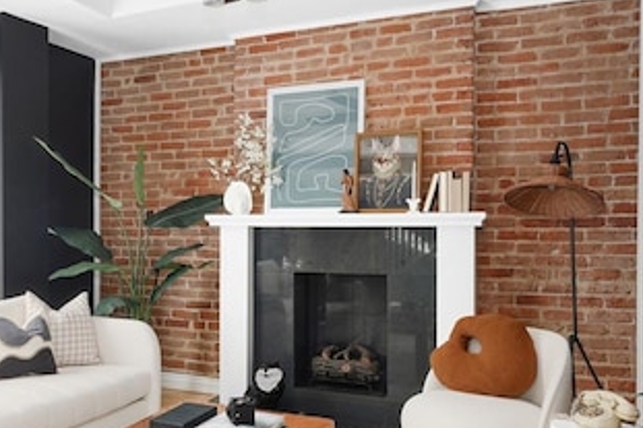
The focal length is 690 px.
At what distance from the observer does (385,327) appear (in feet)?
14.6

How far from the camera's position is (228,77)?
5040mm

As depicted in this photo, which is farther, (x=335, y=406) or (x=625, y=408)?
(x=335, y=406)

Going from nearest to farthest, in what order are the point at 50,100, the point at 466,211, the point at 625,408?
the point at 625,408 → the point at 466,211 → the point at 50,100

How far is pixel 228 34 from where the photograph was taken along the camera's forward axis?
4830mm

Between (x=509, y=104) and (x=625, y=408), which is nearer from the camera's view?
(x=625, y=408)

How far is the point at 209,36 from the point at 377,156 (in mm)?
1552

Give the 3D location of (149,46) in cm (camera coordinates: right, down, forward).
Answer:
(-130, -126, 512)

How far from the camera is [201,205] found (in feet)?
15.0

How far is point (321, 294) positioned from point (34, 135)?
2.21 m

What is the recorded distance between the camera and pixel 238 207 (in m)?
4.48

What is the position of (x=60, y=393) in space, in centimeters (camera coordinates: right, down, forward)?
(-123, 85, 308)

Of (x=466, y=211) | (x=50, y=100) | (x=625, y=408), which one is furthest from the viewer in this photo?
(x=50, y=100)

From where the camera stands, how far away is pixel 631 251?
4153 millimetres

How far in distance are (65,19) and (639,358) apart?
403cm

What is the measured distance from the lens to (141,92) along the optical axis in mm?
5275

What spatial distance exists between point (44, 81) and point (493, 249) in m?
3.12

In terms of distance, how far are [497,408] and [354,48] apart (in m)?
2.42

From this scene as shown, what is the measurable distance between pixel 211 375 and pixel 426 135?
7.59ft

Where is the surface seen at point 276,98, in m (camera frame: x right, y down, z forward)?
(-0.32, -0.77, 4.63)

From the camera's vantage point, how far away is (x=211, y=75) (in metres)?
5.08

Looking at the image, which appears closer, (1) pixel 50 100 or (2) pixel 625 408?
(2) pixel 625 408

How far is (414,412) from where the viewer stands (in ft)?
10.6
